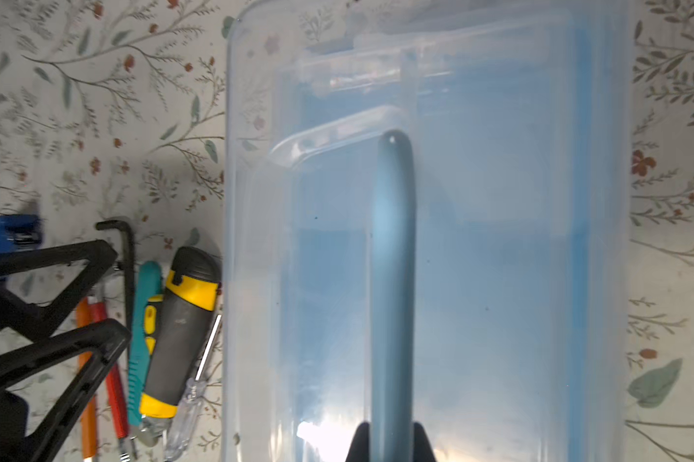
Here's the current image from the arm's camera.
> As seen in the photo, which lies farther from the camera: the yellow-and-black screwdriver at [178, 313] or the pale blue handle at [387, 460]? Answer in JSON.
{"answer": "yellow-and-black screwdriver"}
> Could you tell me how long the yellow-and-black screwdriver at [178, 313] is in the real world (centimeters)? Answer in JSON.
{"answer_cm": 14.5}
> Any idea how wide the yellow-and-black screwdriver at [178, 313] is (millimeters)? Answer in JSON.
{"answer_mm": 50}
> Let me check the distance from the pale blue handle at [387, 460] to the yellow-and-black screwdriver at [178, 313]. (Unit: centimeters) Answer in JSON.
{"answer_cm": 27.5}
